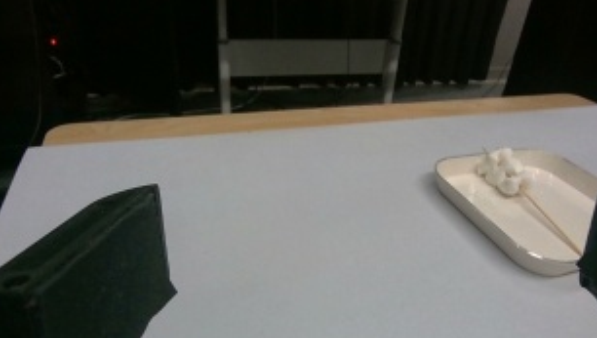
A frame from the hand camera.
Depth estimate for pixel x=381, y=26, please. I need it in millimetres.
2114 mm
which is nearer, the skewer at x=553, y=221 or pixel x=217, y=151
the skewer at x=553, y=221
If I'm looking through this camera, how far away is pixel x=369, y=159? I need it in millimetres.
421 mm
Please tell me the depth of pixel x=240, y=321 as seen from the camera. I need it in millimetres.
240 mm
